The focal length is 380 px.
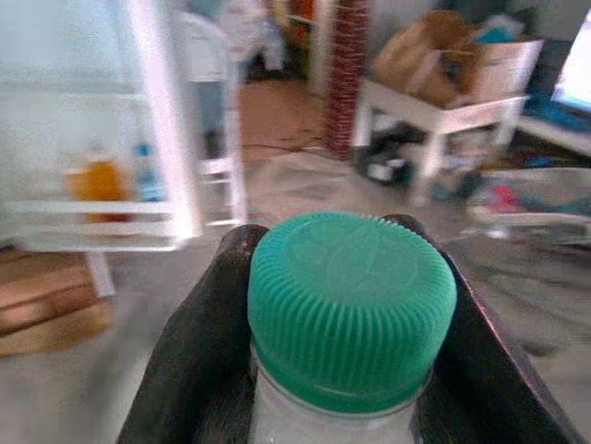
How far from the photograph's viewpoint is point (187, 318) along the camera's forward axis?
0.060 m

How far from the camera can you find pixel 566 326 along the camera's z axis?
101.3 cm

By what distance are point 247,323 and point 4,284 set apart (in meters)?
1.071

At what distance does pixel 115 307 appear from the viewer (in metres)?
1.054

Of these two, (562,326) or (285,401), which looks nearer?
(285,401)

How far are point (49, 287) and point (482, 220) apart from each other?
1.187 m

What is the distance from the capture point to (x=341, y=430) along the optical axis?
0.199ft

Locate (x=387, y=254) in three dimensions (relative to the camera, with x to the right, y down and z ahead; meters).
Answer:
(0.016, 0.006, 0.065)

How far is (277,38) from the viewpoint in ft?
2.807

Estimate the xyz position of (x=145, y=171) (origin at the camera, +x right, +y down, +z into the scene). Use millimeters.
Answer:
(-306, -96, 757)

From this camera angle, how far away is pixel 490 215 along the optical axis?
1.102 m

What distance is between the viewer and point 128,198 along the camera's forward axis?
2.711 feet

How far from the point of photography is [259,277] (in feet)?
0.202

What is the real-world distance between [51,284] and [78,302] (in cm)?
8.2

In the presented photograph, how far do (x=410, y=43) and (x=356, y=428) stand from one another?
4.722 feet

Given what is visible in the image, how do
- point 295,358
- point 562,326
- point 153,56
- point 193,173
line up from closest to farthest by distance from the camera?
point 295,358 → point 153,56 → point 193,173 → point 562,326

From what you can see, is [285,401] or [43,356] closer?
[285,401]
